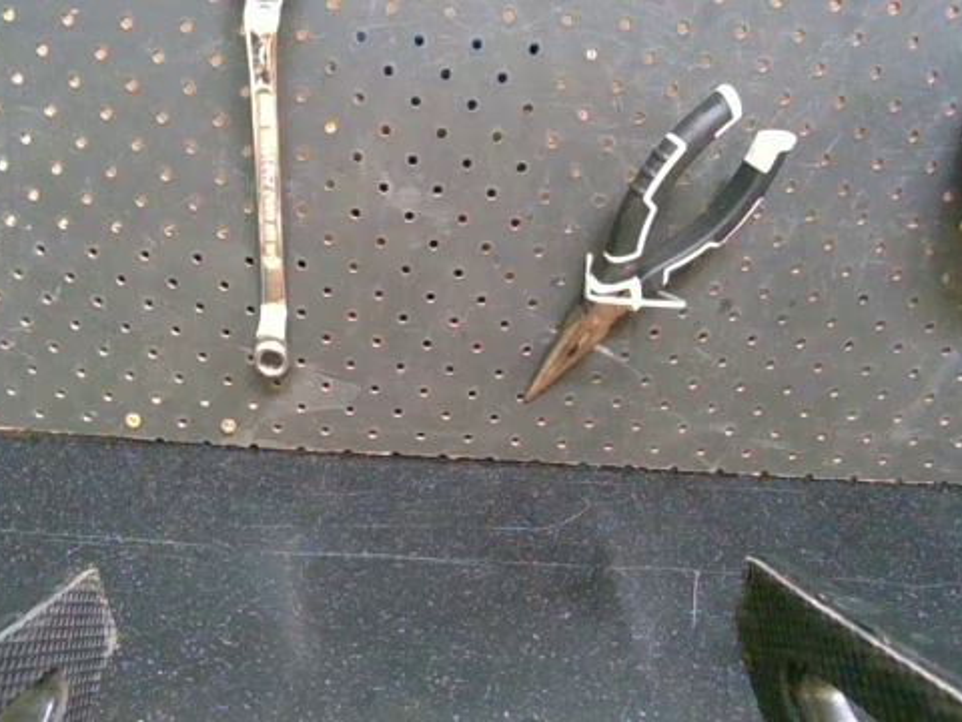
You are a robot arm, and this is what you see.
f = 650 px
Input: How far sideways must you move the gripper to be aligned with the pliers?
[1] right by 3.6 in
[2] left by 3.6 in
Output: 1
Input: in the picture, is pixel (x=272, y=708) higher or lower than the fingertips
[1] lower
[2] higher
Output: 1
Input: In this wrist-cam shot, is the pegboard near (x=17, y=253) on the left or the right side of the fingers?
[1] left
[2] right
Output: 1
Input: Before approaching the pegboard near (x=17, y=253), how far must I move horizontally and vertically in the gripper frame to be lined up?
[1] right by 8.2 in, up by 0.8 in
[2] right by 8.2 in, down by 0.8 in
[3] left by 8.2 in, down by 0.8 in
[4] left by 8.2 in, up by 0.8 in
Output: 3
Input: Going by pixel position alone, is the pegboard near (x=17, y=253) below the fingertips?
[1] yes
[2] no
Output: 2
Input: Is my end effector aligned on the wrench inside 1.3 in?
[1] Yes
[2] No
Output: 2
